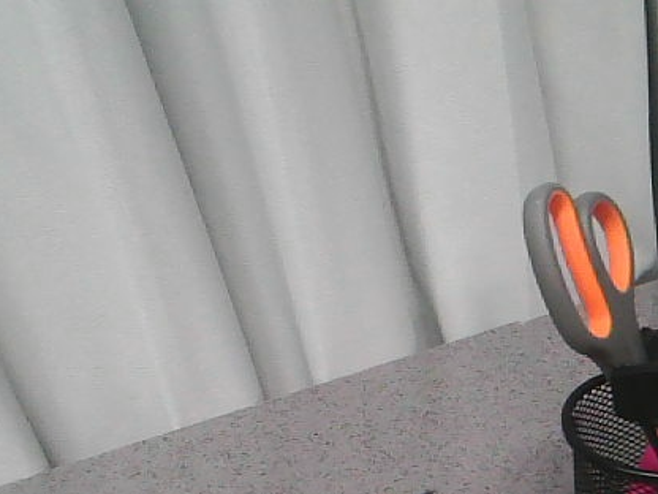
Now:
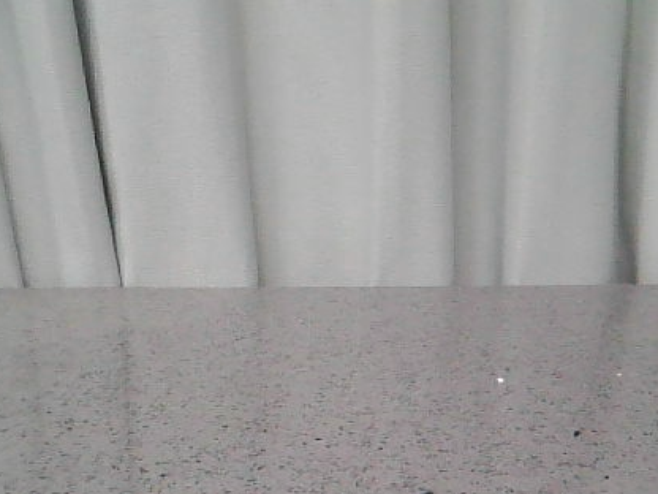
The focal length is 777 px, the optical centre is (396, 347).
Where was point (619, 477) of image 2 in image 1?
out of view
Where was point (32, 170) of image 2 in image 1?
out of view
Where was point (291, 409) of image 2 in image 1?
out of view
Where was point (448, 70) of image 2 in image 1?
[190, 195]
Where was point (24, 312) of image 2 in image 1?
out of view
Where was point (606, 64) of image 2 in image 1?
[358, 144]
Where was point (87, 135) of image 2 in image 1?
out of view
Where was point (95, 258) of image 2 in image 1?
out of view
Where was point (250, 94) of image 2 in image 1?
out of view
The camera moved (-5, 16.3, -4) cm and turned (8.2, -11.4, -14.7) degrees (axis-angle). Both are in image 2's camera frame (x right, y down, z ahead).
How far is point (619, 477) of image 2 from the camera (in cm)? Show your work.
Match in image 1: out of view, so can't triangulate
Depth by eye ≈ 34.5 cm
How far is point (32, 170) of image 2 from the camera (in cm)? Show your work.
Match in image 1: out of view, so can't triangulate
Depth by eye ≈ 59.1 cm
